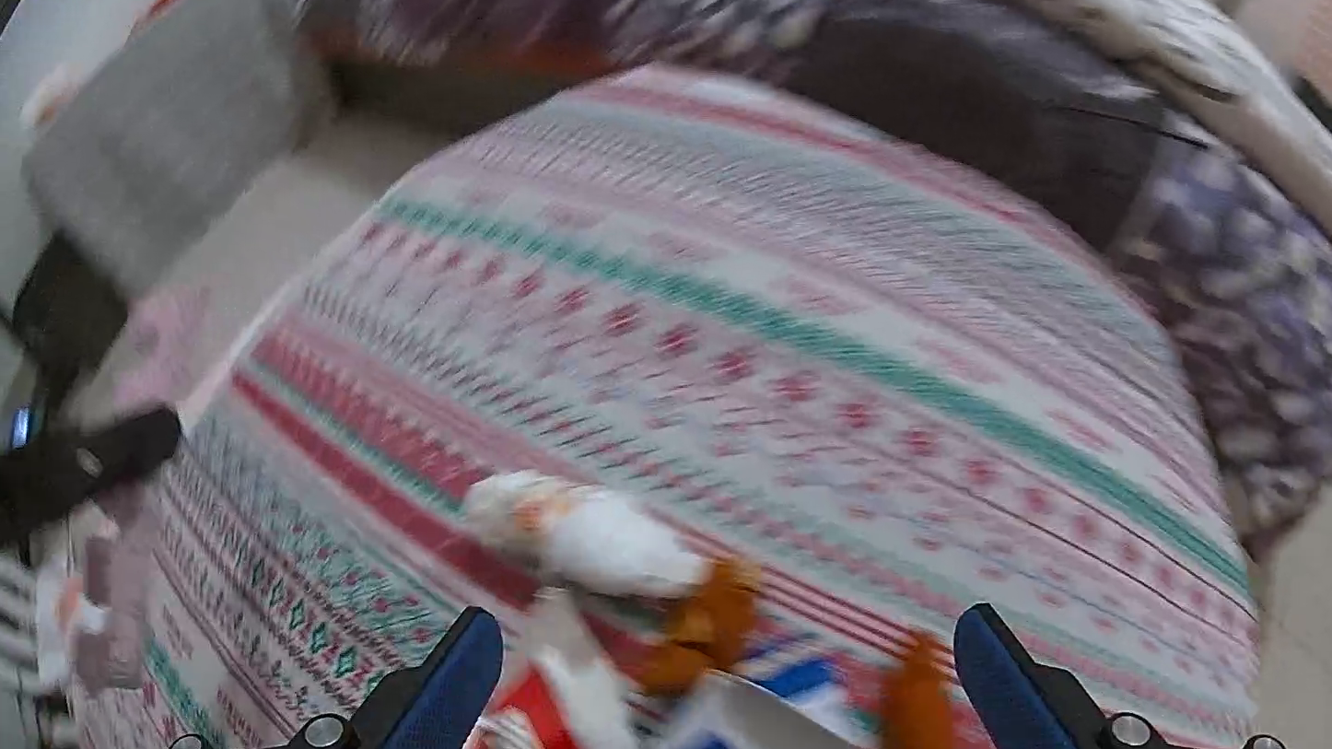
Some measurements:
The white wad at pixel (584,532) has a width of 4 centimeters.
